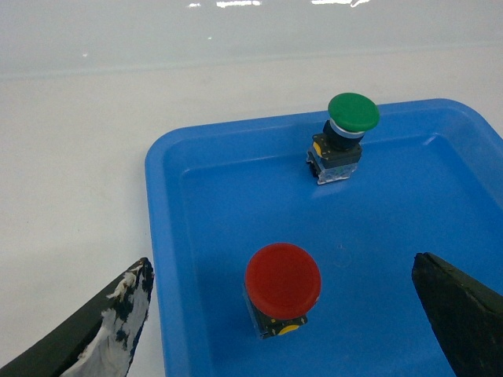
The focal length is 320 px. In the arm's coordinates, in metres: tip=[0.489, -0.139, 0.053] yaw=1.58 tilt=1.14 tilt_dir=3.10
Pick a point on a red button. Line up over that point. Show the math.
Red button: pixel (283, 280)
Spot straight below the gripper: (267, 315)
Error right in the image: about 0.008 m
Error up in the image: about 0.016 m
Image right, in the arm's axes = (cos(yaw), sin(yaw)) = (cos(1.58), sin(1.58)) = (-0.009, 1.000)
Image up, in the arm's axes = (-sin(yaw), cos(yaw)) = (-1.000, -0.009)
Move = error right * image right + error up * image up = 0.008 * (-0.009, 1.000) + 0.016 * (-1.000, -0.009) = (-0.016, 0.008) m
Target = tip + move = (0.489, -0.139) + (-0.016, 0.008) = (0.473, -0.131) m
Distance to move = sqrt((-0.016)^2 + 0.008^2) = 0.018 m
Lined up before moving (within 0.02 m)? 0.018 < 0.02, so yes
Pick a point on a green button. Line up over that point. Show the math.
Green button: pixel (351, 114)
Spot straight below the gripper: (267, 315)
Error right in the image: about 0.065 m
Error up in the image: about 0.139 m
Image right, in the arm's axes = (cos(yaw), sin(yaw)) = (cos(1.58), sin(1.58)) = (-0.009, 1.000)
Image up, in the arm's axes = (-sin(yaw), cos(yaw)) = (-1.000, -0.009)
Move = error right * image right + error up * image up = 0.065 * (-0.009, 1.000) + 0.139 * (-1.000, -0.009) = (-0.140, 0.064) m
Target = tip + move = (0.489, -0.139) + (-0.140, 0.064) = (0.349, -0.075) m
Distance to move = sqrt((-0.140)^2 + 0.064^2) = 0.154 m
Lined up before moving (within 0.02 m)? 0.154 >= 0.02, so no
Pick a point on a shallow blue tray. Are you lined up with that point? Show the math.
Shallow blue tray: pixel (196, 236)
Spot straight below the gripper: (267, 315)
Error right in the image: about -0.044 m
Error up in the image: about 0.077 m
Image right, in the arm's axes = (cos(yaw), sin(yaw)) = (cos(1.58), sin(1.58)) = (-0.009, 1.000)
Image up, in the arm's axes = (-sin(yaw), cos(yaw)) = (-1.000, -0.009)
Move = error right * image right + error up * image up = -0.044 * (-0.009, 1.000) + 0.077 * (-1.000, -0.009) = (-0.077, -0.045) m
Target = tip + move = (0.489, -0.139) + (-0.077, -0.045) = (0.412, -0.184) m
Distance to move = sqrt((-0.077)^2 + (-0.045)^2) = 0.089 m
Lined up (within 0.02 m)? 0.089 >= 0.02, so no
